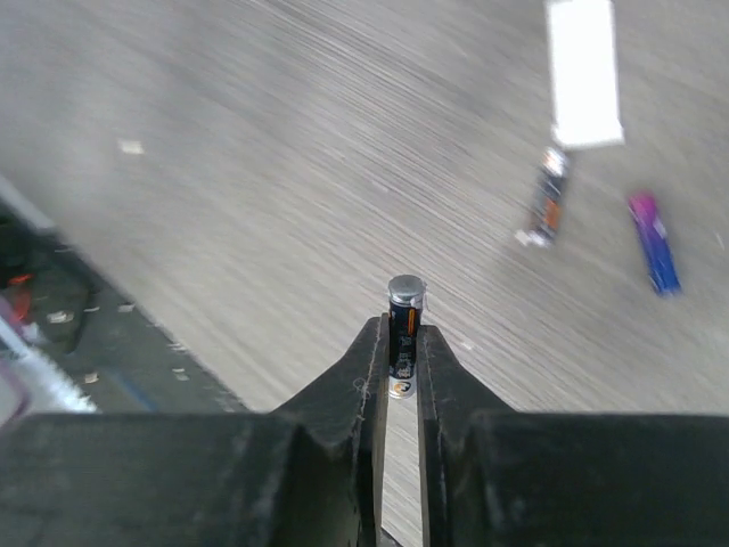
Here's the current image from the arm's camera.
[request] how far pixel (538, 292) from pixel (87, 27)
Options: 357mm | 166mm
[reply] 357mm
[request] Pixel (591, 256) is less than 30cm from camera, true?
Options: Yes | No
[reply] Yes
